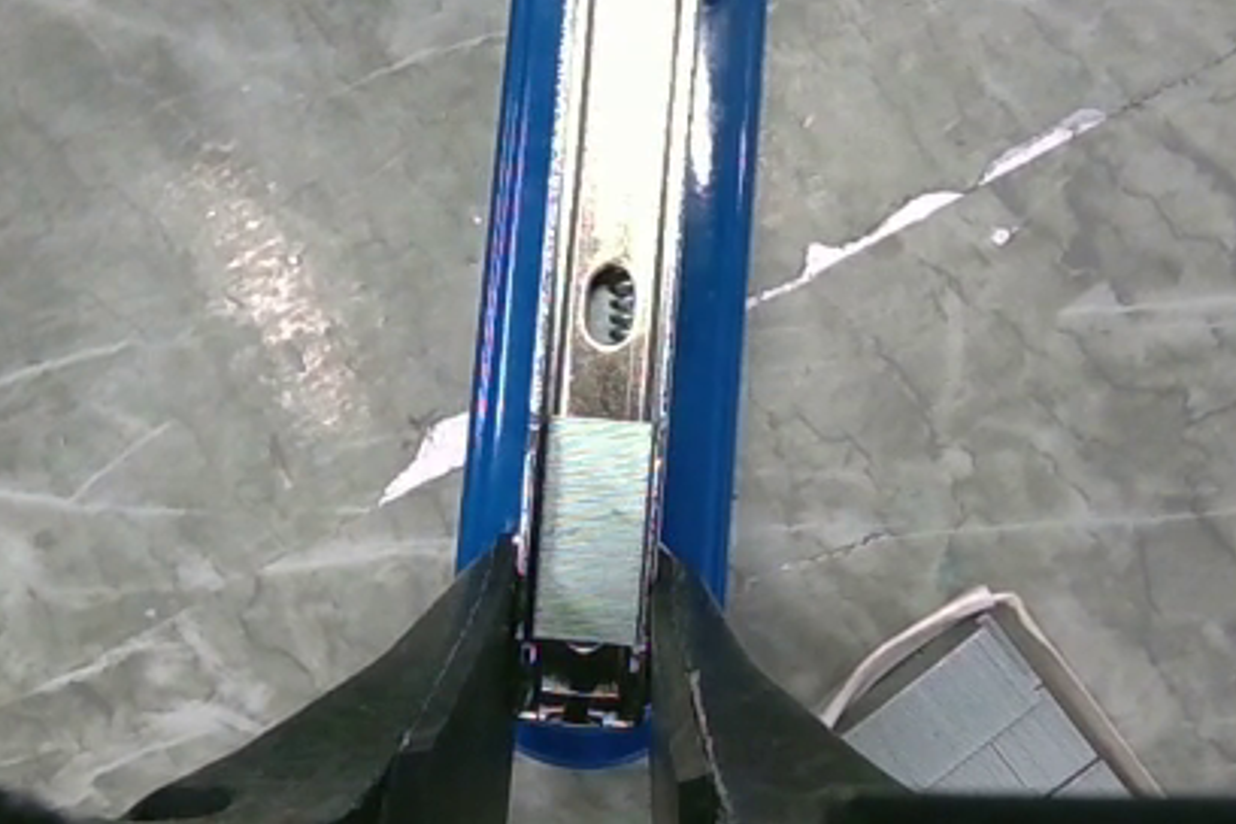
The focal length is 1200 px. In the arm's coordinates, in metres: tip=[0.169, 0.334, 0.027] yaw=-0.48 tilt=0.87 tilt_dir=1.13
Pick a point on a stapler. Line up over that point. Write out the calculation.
Stapler: pixel (725, 86)
Spot straight below the gripper: (593, 574)
Gap right in the image ≈ 0.019 m
Gap up in the image ≈ 0.066 m
Image right, in the arm's axes = (cos(yaw), sin(yaw)) = (cos(-0.48), sin(-0.48)) = (0.887, -0.462)
Image up, in the arm's axes = (-sin(yaw), cos(yaw)) = (0.462, 0.887)
Move = gap right · image right + gap up · image up = 0.019 · (0.887, -0.462) + 0.066 · (0.462, 0.887) = (0.047, 0.050) m
New position = tip + move = (0.169, 0.334) + (0.047, 0.050) = (0.216, 0.384) m
Distance to move = √(0.047² + 0.050²) = 0.069 m
Lined up before moving (within 0.02 m)? 0.069 ≥ 0.02, so no
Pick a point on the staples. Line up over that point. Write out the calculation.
Staples: pixel (598, 516)
Spot straight below the gripper: (593, 574)
Gap right in the image ≈ 0.003 m
Gap up in the image ≈ 0.010 m
Image right, in the arm's axes = (cos(yaw), sin(yaw)) = (cos(-0.48), sin(-0.48)) = (0.887, -0.462)
Image up, in the arm's axes = (-sin(yaw), cos(yaw)) = (0.462, 0.887)
Move = gap right · image right + gap up · image up = 0.003 · (0.887, -0.462) + 0.010 · (0.462, 0.887) = (0.007, 0.007) m
New position = tip + move = (0.169, 0.334) + (0.007, 0.007) = (0.176, 0.341) m
Distance to move = √(0.007² + 0.007²) = 0.010 m
Lined up before moving (within 0.02 m)? 0.010 < 0.02, so yes
